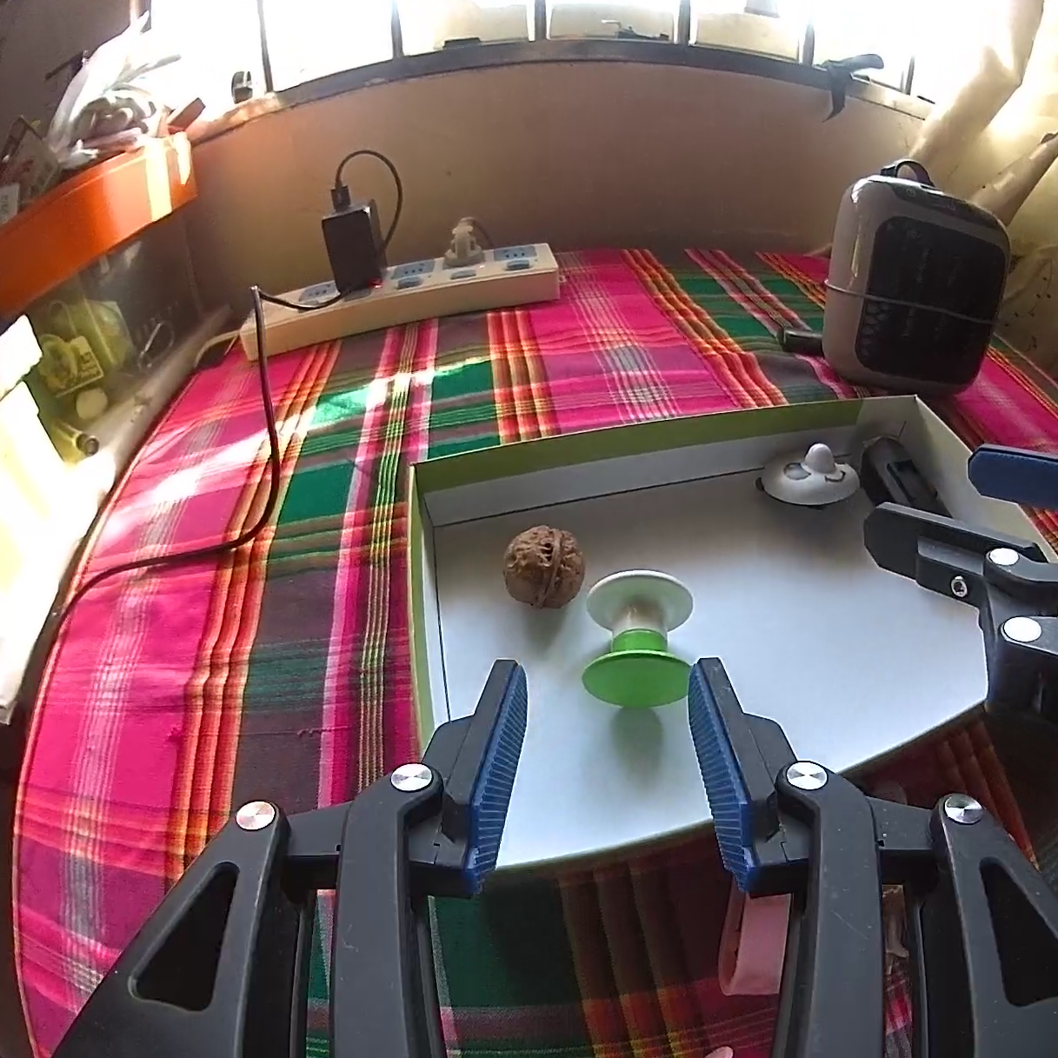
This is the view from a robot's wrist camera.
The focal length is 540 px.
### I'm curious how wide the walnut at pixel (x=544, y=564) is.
Probably around 27 mm.

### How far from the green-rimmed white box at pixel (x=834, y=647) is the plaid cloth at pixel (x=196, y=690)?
approx 243 mm

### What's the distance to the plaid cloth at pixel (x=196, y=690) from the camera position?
About 158 mm from the camera.

